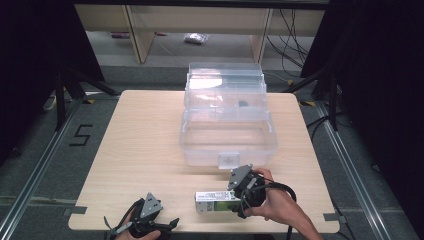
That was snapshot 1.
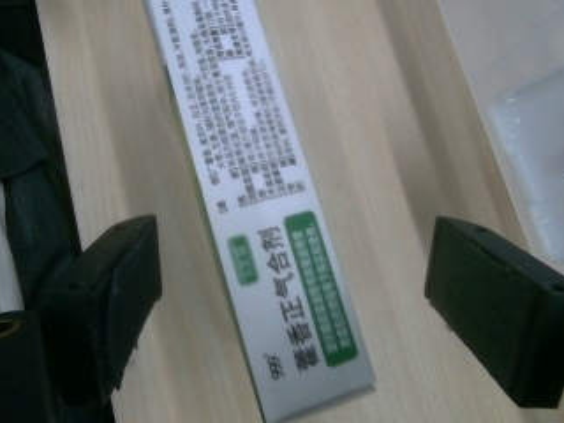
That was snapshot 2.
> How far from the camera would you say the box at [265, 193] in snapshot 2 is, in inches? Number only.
3.6
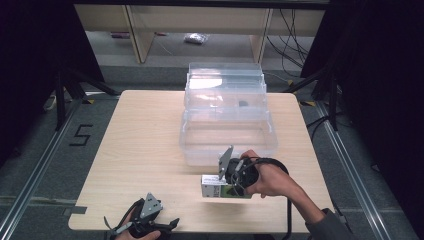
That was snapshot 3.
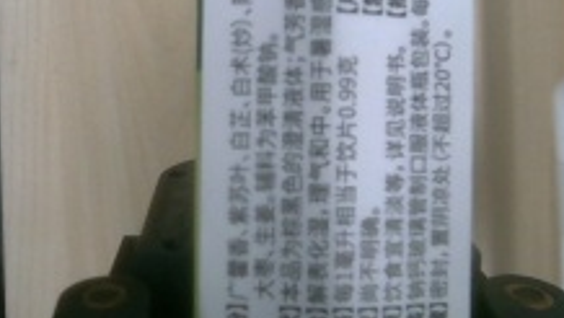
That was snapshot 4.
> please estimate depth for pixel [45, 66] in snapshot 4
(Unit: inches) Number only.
7.9
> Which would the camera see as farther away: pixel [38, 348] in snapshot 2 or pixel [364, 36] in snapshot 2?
pixel [364, 36] in snapshot 2
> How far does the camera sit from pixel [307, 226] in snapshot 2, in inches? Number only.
3.6
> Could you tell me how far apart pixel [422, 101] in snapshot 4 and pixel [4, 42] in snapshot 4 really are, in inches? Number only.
7.1
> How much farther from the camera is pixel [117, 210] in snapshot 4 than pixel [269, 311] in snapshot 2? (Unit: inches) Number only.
4.7
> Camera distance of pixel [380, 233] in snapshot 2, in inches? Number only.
7.7
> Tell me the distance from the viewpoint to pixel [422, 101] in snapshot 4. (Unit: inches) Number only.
2.6
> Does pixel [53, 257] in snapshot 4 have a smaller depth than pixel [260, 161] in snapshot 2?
No.
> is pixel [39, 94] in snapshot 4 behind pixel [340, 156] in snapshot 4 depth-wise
Yes.
